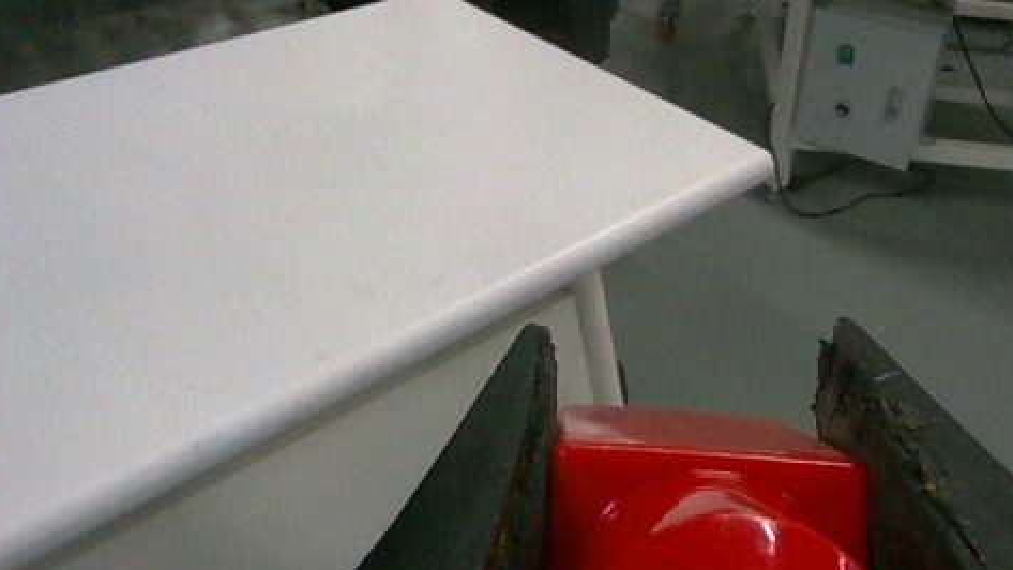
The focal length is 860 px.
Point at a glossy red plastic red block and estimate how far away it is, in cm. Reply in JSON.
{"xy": [712, 543], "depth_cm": 6.9}
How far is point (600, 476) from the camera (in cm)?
8.0
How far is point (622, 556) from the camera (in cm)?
7.1
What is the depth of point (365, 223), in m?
0.583
